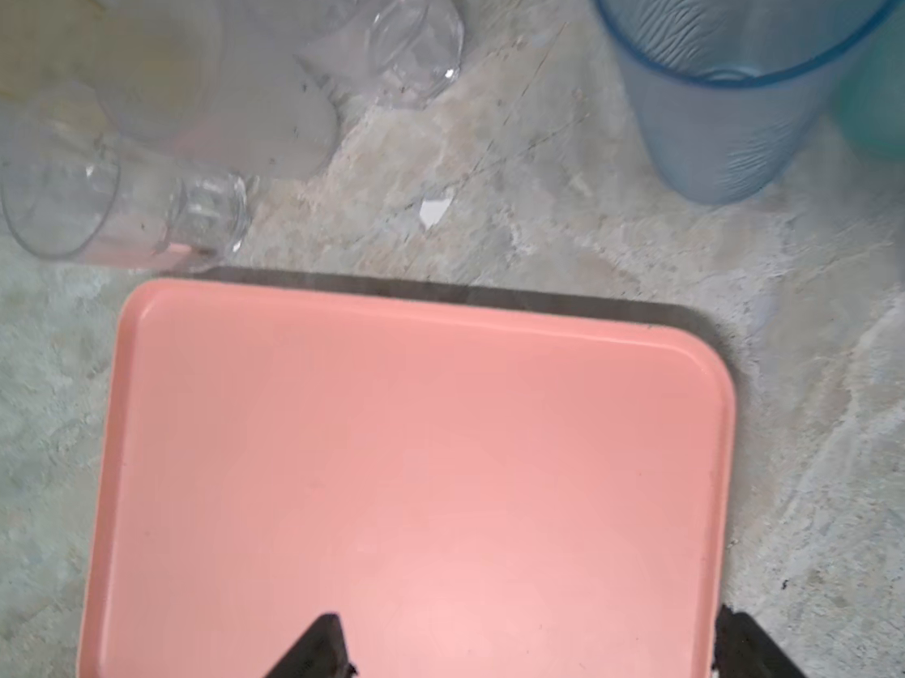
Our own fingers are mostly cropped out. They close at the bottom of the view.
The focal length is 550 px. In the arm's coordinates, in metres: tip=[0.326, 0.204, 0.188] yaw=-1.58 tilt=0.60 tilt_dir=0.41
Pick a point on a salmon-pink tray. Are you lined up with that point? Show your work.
Salmon-pink tray: pixel (454, 475)
Where the gripper would land if lowered straight down: (619, 475)
Offset right in the picture ~ -0.088 m
Offset up in the picture ~ -0.006 m
Picture right, in the arm's axes = (cos(yaw), sin(yaw)) = (cos(-1.58), sin(-1.58)) = (-0.009, -1.000)
Picture up, in the arm's axes = (-sin(yaw), cos(yaw)) = (1.000, -0.009)
Move = offset right * picture right + offset up * picture up = -0.088 * (-0.009, -1.000) + (-0.006) * (1.000, -0.009) = (-0.005, 0.088) m
Goal = tip + move = (0.326, 0.204) + (-0.005, 0.088) = (0.321, 0.292) m
Length of the move = sqrt((-0.005)**2 + 0.088**2) = 0.088 m
Lined up (within 0.02 m)? 0.088 >= 0.02, so no
